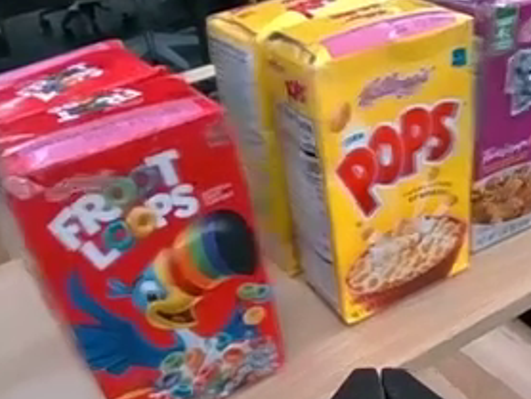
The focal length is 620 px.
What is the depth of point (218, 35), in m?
0.261
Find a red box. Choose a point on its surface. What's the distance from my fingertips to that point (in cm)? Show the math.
Where the fingertips would meet: pixel (385, 391), depth ≈ 10.9 cm
Red box: pixel (144, 287), depth ≈ 21.0 cm
Ahead = object depth - fingertip depth = 21.0 - 10.9 = 10.1 cm
Right of the fingertips ≈ -7.2 cm
Down from the fingertips ≈ -1.8 cm
Total distance = √(ahead² + right² + down²) = √(10.1² + (-7.2)² + (-1.8)²) = 12.5 cm
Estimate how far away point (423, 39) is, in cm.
22.7
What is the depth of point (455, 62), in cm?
23.9
